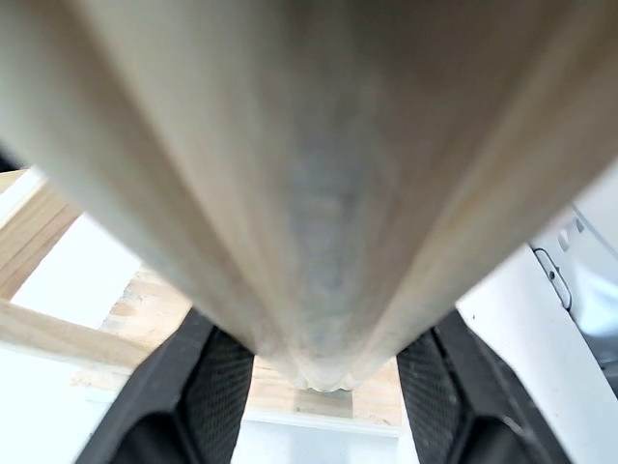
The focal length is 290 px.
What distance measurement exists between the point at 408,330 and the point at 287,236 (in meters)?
0.039

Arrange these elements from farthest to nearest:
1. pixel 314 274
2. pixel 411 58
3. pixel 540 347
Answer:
pixel 540 347
pixel 314 274
pixel 411 58

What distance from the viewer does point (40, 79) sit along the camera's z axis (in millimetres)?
32

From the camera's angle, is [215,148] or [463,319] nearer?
[215,148]

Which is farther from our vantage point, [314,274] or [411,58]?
[314,274]

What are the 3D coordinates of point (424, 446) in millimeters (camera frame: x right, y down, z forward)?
(25, 45, 69)

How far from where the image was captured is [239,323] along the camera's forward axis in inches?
2.65

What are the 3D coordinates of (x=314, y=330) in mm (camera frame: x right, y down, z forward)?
(-1, 17, 67)

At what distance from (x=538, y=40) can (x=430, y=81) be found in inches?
0.46

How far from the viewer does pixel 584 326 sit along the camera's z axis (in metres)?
0.222

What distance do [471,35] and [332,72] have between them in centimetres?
1.5

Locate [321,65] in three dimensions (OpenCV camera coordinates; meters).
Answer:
(0.000, -0.021, 0.032)

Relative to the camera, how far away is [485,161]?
0.039m

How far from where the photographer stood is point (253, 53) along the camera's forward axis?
32mm

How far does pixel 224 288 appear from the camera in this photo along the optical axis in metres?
0.059

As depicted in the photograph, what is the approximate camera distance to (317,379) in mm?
91

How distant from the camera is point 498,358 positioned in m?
0.061

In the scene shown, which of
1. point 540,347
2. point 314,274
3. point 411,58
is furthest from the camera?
point 540,347

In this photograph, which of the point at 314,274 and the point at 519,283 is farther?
the point at 519,283

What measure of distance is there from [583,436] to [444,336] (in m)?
0.197

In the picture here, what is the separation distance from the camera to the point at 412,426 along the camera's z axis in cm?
7.5

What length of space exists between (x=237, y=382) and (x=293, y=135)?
62 mm
